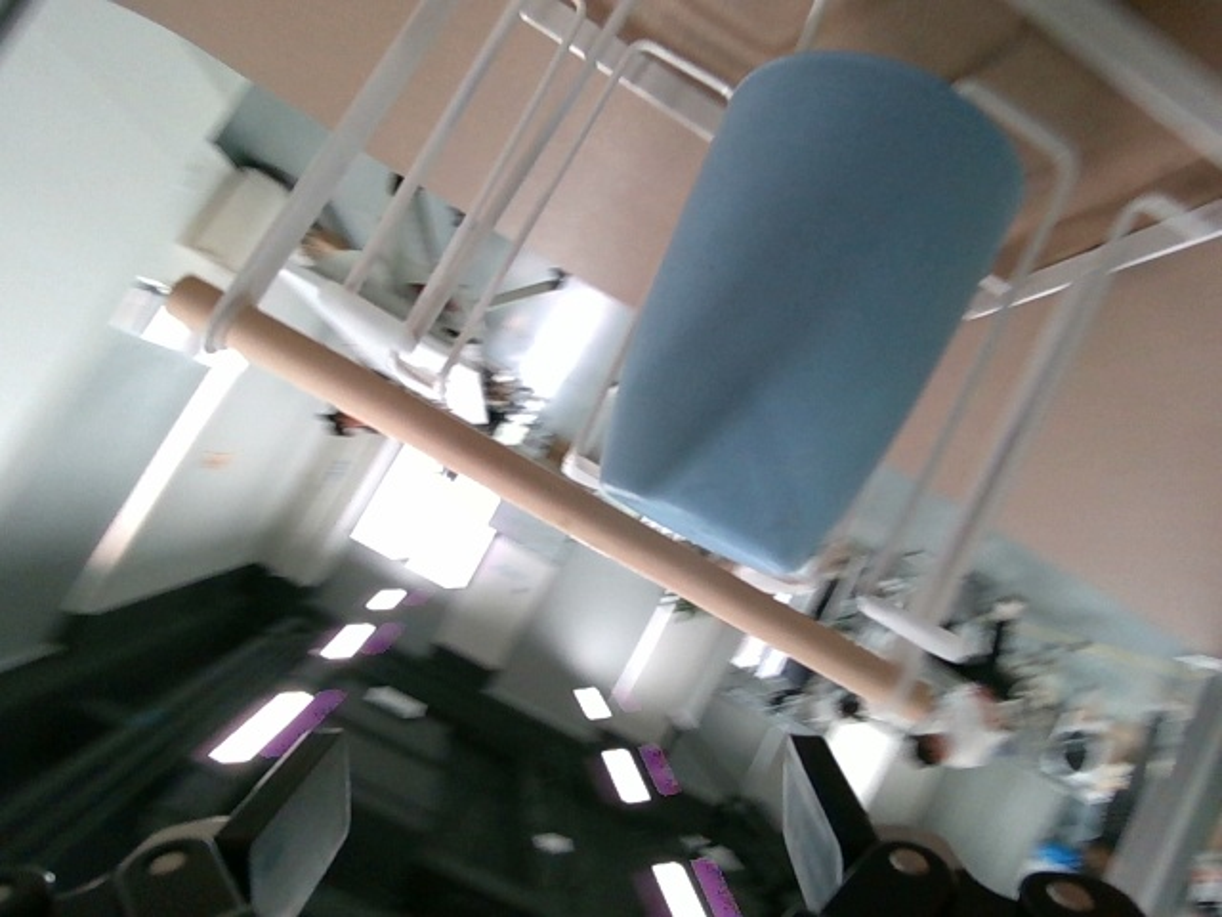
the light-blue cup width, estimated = 0.070 m
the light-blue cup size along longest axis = 0.116 m
